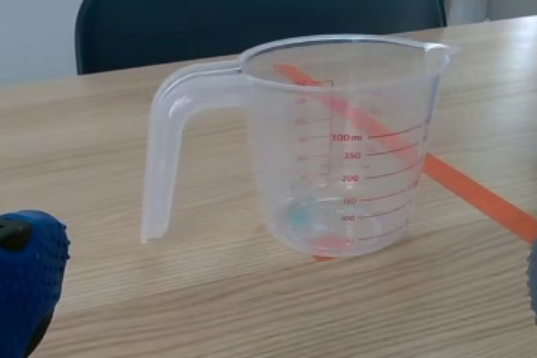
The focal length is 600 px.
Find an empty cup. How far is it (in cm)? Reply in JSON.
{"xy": [335, 145], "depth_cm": 24.2}
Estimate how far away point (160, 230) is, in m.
0.288
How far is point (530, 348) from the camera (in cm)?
22.1
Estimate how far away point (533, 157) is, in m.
0.369
